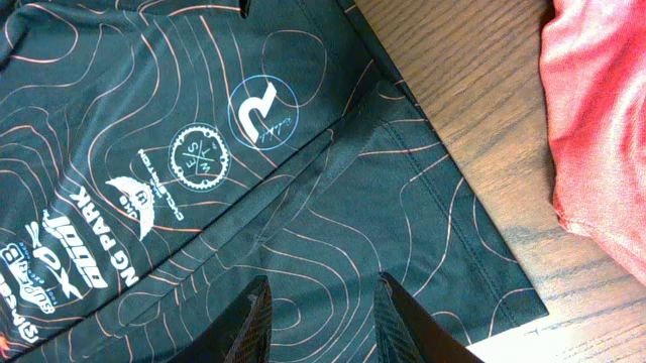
(1) What's the z-distance of the surface at 76,275 from the camera?
Solution: Depth: 24 centimeters.
(2) What's the distance to the surface at 284,256 from the camera position?
Solution: It's roughly 21 centimeters from the lens.
(3) Using depth, how far is the surface at 467,73 from the surface at 76,275?
Solution: 30 centimeters or so.
